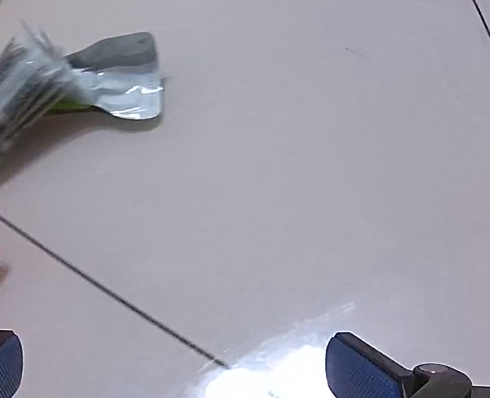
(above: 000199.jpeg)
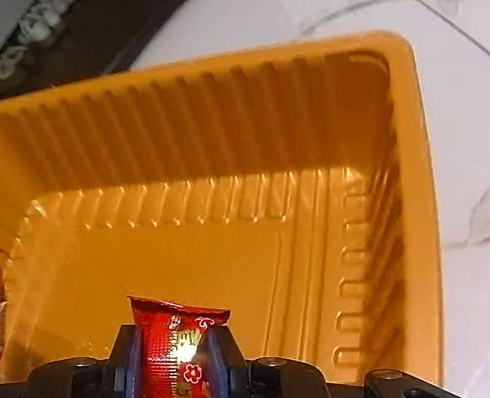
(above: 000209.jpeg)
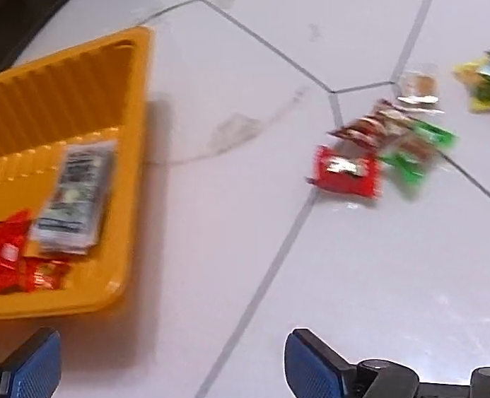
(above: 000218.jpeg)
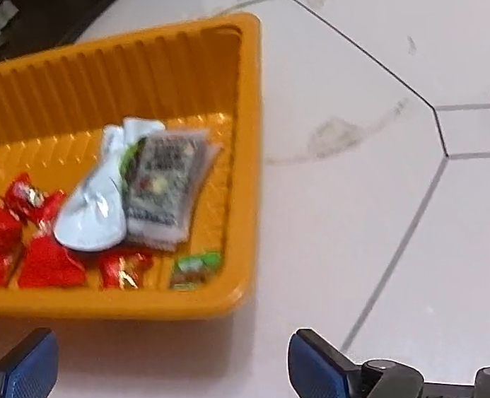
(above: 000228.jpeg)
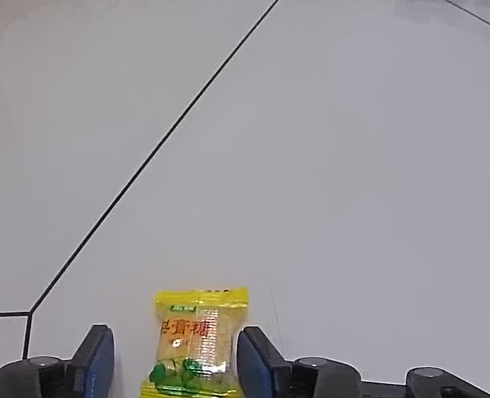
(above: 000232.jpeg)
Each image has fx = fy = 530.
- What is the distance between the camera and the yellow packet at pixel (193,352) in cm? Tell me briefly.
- 16.0 cm.
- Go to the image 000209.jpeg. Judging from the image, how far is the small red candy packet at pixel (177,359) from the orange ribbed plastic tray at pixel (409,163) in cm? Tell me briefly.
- About 11.1 cm apart.
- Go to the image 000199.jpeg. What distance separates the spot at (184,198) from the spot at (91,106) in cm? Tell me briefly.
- Around 8.8 cm, point to point.
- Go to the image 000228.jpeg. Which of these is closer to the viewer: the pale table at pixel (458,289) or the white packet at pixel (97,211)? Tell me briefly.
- the pale table
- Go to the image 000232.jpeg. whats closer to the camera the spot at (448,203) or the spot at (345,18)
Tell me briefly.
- Going with the spot at (448,203).
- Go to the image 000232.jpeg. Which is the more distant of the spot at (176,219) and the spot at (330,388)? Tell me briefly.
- That would be the spot at (176,219).
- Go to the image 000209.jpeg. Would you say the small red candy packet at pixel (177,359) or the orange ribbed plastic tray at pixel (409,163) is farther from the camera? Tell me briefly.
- The orange ribbed plastic tray is the more distant one.
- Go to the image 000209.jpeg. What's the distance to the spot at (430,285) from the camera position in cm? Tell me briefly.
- About 15.9 cm from the camera.
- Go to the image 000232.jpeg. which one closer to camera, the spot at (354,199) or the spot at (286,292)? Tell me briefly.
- The spot at (286,292), by the look of it.
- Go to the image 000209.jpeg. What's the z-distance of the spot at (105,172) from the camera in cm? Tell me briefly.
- Roughly 31.3 cm from the viewpoint.
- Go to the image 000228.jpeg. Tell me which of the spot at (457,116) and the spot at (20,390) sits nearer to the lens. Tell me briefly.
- The spot at (20,390) is the nearer one.
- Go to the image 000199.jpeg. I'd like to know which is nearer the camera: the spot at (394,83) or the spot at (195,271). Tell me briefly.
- The spot at (195,271), by the look of it.
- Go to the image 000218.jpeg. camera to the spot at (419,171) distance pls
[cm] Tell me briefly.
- 29.4 cm, roughly.
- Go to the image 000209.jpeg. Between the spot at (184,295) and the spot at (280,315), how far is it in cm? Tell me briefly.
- I'd say 5.1 cm.
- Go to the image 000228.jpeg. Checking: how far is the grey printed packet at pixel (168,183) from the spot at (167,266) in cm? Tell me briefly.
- 4.9 cm or so.
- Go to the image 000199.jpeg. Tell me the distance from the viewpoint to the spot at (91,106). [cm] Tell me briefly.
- Roughly 28.8 cm.
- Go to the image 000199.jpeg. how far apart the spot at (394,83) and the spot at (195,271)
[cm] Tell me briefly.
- 14.5 cm or so.
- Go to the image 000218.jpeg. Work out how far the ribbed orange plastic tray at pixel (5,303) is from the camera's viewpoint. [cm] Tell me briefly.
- The camera is 23.9 cm from the ribbed orange plastic tray at pixel (5,303).
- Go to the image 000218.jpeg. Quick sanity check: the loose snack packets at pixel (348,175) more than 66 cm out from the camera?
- No
